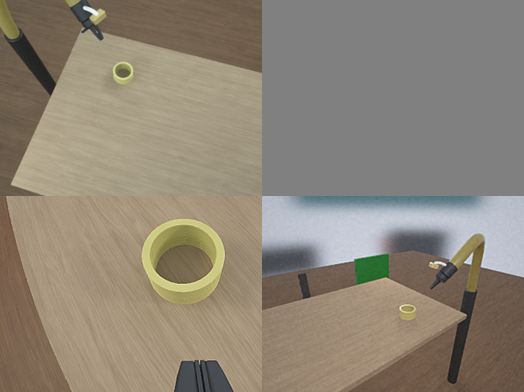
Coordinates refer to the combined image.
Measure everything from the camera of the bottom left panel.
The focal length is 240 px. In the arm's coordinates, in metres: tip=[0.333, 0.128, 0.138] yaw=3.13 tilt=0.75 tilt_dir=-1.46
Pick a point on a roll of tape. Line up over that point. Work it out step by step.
Roll of tape: at (177, 237)
Spot straight below the gripper: (194, 368)
Gap right in the picture ≈ -0.018 m
Gap up in the picture ≈ 0.163 m
Picture right, in the arm's axes = (cos(yaw), sin(yaw)) = (cos(3.13), sin(3.13)) = (-1.000, 0.012)
Picture up, in the arm's axes = (-sin(yaw), cos(yaw)) = (-0.012, -1.000)
Move = gap right × picture right + gap up × picture up = -0.018 × (-1.000, 0.012) + 0.163 × (-0.012, -1.000) = (0.016, -0.163) m
Goal = tip + move = (0.333, 0.128) + (0.016, -0.163) = (0.349, -0.035) m
Distance to move = √(0.016² + (-0.163)²) = 0.164 m
Lined up to begin with (within 0.02 m)? 0.164 ≥ 0.02, so no
